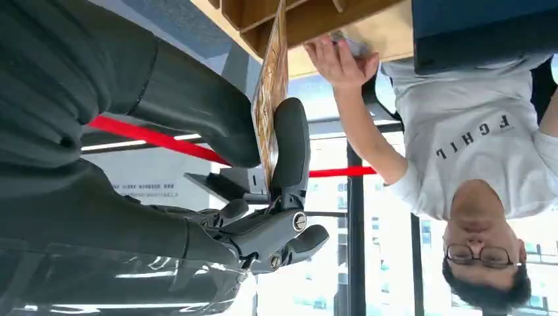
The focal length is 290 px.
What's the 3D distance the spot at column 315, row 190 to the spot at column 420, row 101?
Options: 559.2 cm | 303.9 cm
303.9 cm
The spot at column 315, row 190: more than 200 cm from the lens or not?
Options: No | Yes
Yes
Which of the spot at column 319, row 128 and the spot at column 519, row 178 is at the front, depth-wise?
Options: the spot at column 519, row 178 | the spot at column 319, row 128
the spot at column 519, row 178
